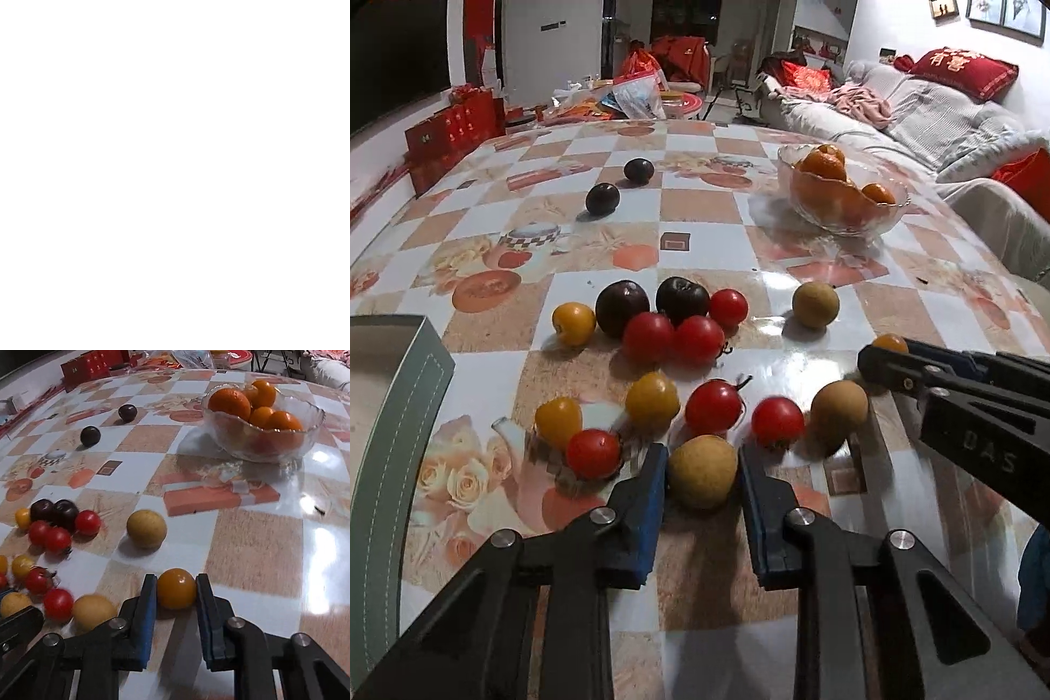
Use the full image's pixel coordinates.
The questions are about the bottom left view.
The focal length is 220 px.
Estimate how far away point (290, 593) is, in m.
0.12
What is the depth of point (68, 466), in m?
0.24
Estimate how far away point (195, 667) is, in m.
0.10
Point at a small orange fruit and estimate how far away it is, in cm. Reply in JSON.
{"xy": [177, 588], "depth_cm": 11.0}
